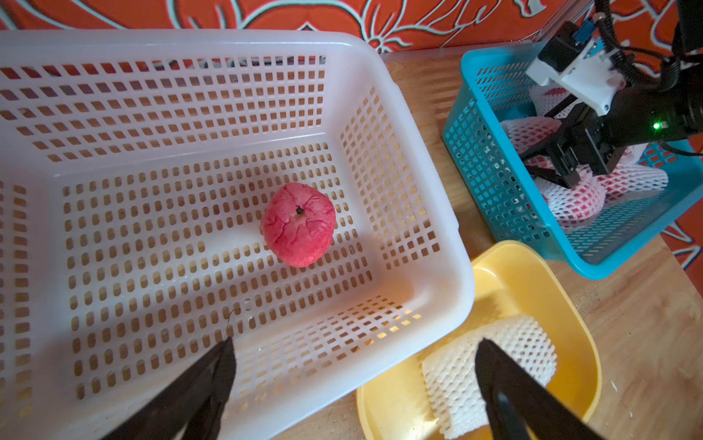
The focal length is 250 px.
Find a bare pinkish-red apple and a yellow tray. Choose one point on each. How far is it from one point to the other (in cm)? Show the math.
Bare pinkish-red apple: pixel (298, 220), depth ≈ 20.5 cm
Yellow tray: pixel (518, 286), depth ≈ 30.2 cm
Gap in the image plane ≈ 25.9 cm
Depth gap = 30.2 − 20.5 = 9.7 cm
Total distance = √(gap in the image plane² + depth gap²) = √(25.9² + 9.7²) = 27.7 cm
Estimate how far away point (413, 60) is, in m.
0.42
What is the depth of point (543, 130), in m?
0.34
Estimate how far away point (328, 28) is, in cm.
34.8
